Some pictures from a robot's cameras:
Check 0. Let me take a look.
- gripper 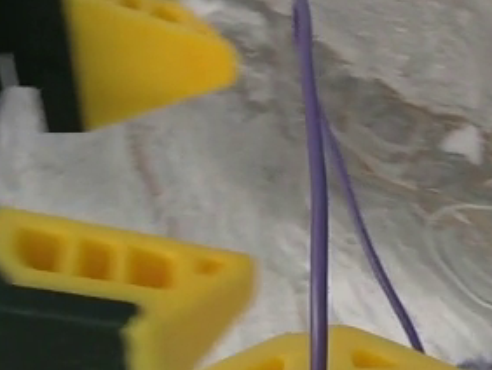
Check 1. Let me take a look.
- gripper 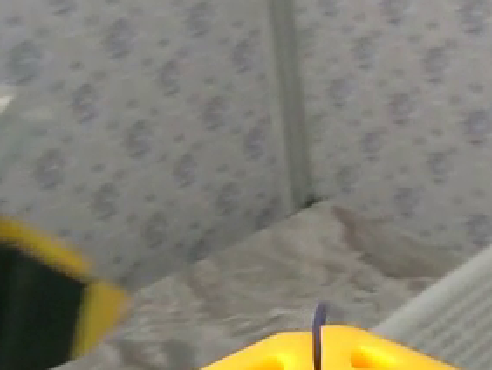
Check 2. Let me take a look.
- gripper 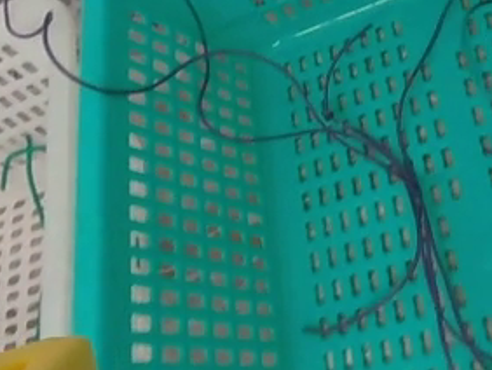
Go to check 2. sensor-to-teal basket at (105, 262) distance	256 mm
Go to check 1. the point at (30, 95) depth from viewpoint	780 mm
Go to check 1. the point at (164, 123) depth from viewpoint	892 mm
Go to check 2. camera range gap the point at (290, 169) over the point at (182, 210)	49 mm
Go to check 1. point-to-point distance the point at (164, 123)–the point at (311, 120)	224 mm
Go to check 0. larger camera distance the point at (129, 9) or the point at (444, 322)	The point at (444, 322)
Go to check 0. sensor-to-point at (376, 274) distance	316 mm
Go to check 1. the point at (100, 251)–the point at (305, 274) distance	262 mm
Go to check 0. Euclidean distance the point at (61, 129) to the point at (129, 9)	56 mm
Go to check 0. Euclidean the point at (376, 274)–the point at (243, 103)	140 mm
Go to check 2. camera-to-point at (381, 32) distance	341 mm
